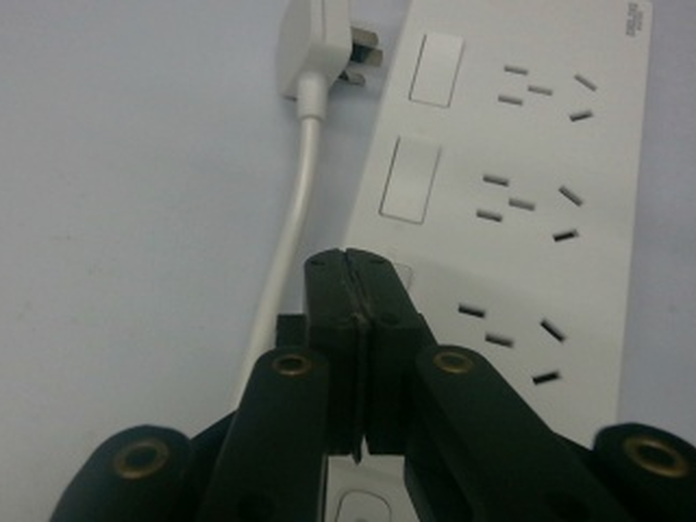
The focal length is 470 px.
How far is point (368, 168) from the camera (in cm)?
15.5
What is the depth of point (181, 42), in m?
0.209
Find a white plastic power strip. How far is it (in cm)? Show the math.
Location: (496, 205)
Edges: (358, 200), (631, 224)
Span in the image = sqrt((631 - 358)^2 + (224 - 200)^2) = 274 px
True span ≈ 8.4 cm
Depth = focal length * true span / span in the image = 470 * 8.4 / 274 = 14.4 cm
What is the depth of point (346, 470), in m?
0.119
